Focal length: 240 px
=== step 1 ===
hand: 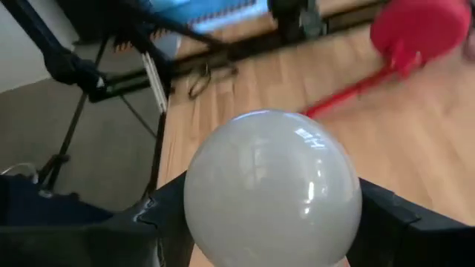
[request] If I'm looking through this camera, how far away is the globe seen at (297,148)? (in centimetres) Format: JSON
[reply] {"estimate_cm": 7.0}
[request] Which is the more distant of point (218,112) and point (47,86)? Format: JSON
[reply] {"estimate": "point (47,86)"}
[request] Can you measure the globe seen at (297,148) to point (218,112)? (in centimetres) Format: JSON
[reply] {"estimate_cm": 52.9}
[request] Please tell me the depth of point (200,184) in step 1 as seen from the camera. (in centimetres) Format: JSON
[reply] {"estimate_cm": 7.3}
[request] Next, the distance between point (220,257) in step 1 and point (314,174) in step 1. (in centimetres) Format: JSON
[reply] {"estimate_cm": 3.6}
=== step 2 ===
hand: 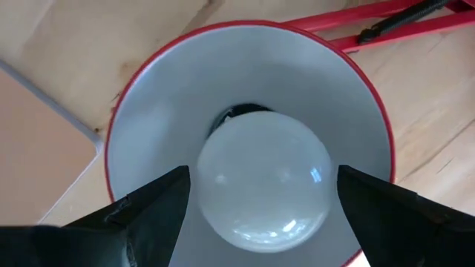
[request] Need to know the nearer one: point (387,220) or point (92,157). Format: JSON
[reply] {"estimate": "point (387,220)"}
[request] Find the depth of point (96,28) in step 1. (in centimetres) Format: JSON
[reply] {"estimate_cm": 269.1}
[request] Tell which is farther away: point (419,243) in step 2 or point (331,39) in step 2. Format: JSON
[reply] {"estimate": "point (331,39) in step 2"}
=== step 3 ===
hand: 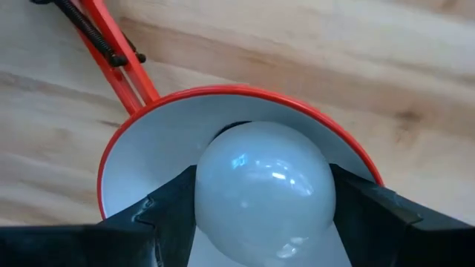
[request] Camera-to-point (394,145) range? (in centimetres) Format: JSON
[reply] {"estimate_cm": 20.6}
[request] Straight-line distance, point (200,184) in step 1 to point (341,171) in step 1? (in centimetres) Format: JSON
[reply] {"estimate_cm": 4.3}
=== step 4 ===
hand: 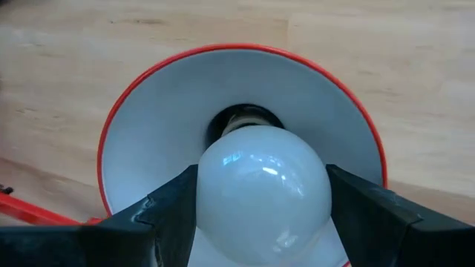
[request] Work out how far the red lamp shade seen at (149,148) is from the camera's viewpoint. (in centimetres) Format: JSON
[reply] {"estimate_cm": 10.6}
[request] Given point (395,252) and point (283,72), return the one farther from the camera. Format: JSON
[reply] {"estimate": "point (283,72)"}
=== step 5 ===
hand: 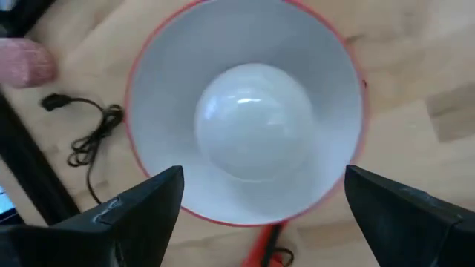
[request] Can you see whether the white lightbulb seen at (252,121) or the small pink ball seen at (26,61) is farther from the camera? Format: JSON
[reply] {"estimate": "small pink ball"}
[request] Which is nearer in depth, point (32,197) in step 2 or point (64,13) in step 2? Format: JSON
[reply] {"estimate": "point (64,13) in step 2"}
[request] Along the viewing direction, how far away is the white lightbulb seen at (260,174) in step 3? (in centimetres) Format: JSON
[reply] {"estimate_cm": 8.6}
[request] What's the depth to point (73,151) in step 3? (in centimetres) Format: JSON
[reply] {"estimate_cm": 22.8}
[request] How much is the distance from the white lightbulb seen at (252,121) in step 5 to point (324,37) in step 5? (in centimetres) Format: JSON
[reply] {"estimate_cm": 4.9}
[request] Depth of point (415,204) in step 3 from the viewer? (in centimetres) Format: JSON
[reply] {"estimate_cm": 6.9}
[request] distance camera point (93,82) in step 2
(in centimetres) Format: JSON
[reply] {"estimate_cm": 21.4}
